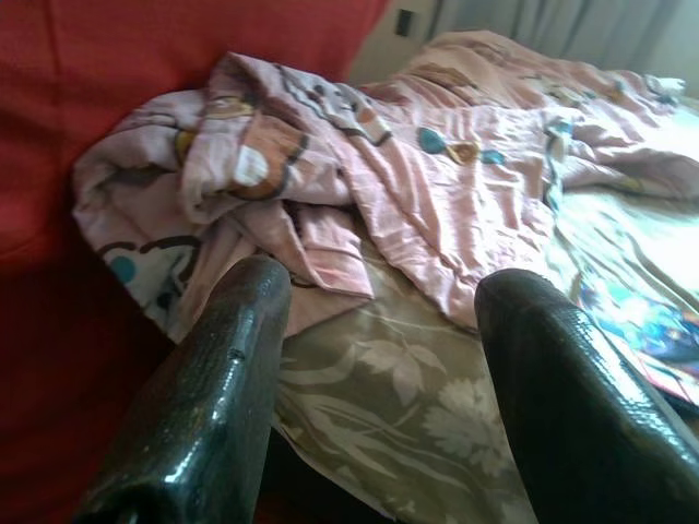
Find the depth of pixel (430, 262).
47.9 centimeters
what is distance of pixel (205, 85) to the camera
54.6 centimeters
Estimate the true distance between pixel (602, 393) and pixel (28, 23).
40.7 centimeters
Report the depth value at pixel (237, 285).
8.5 centimeters
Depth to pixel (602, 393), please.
5.9 centimeters
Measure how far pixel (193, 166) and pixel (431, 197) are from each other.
27.9 centimeters
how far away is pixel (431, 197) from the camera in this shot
53.4 centimeters
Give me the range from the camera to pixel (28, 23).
31.1 centimeters
